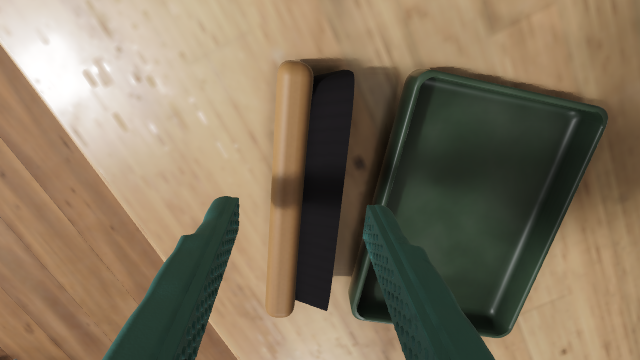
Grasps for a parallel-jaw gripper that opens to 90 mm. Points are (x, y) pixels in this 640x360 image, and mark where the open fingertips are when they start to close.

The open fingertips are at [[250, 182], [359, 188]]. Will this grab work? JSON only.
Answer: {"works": true}

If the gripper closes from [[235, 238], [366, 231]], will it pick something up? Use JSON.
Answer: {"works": true}

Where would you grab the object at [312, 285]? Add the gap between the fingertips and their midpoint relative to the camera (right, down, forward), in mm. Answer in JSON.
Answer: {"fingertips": [[255, 184], [354, 190]], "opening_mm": 61, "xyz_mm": [-9, 5, 221]}

